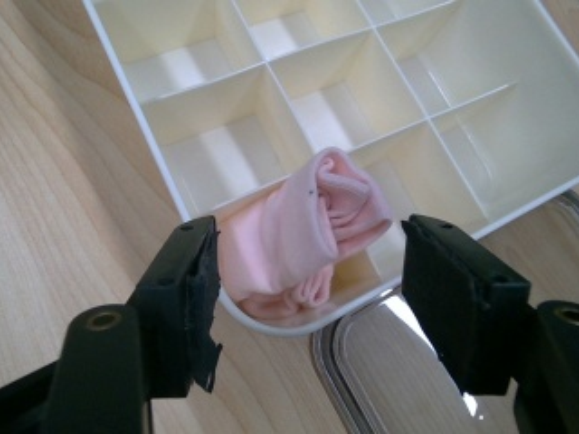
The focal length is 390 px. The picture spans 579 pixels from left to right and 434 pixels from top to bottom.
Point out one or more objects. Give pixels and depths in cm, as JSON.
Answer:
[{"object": "rolled pink cloth", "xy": [306, 232], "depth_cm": 15.4}]

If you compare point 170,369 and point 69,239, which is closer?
point 170,369

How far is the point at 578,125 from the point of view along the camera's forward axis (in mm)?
197

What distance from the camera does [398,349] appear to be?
214 millimetres

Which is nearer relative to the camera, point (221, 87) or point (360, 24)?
point (221, 87)

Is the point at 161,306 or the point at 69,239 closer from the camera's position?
the point at 161,306

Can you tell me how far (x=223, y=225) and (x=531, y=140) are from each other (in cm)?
17.5

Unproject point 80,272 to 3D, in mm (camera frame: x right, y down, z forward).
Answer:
(-106, 28, 196)

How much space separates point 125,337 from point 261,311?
0.405ft

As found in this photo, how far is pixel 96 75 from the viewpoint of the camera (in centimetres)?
22.4

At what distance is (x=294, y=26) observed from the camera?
25.3cm

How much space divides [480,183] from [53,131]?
25.2 cm

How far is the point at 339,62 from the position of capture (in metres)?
0.224

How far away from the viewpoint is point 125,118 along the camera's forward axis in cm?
22.0

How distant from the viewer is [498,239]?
0.244m

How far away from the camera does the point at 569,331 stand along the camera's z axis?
2.45 inches

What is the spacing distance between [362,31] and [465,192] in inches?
3.83

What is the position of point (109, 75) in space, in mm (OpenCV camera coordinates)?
(-105, -83, 225)
